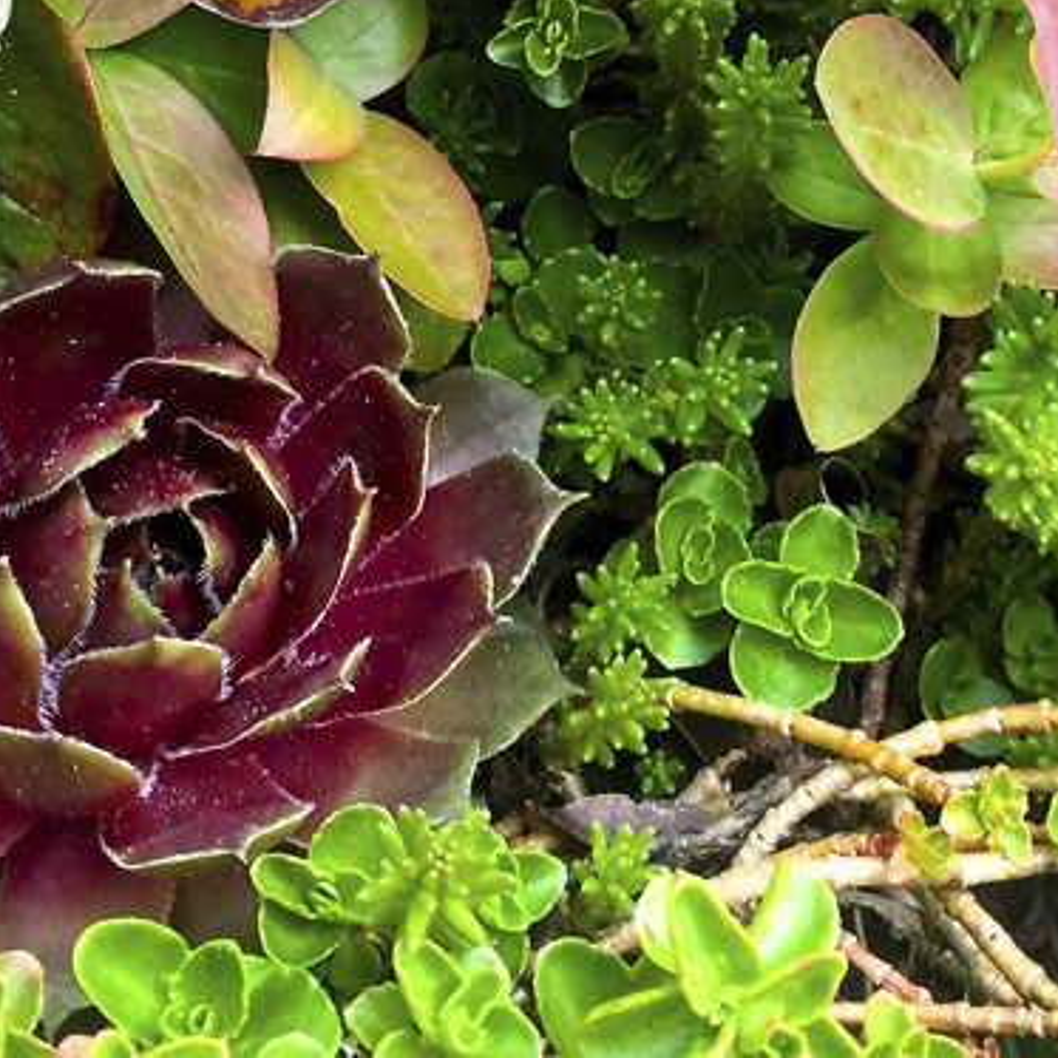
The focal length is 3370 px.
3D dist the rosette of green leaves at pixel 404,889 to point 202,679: 1 inch
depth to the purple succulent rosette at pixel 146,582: 12 inches
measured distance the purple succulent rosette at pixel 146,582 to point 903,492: 4 inches
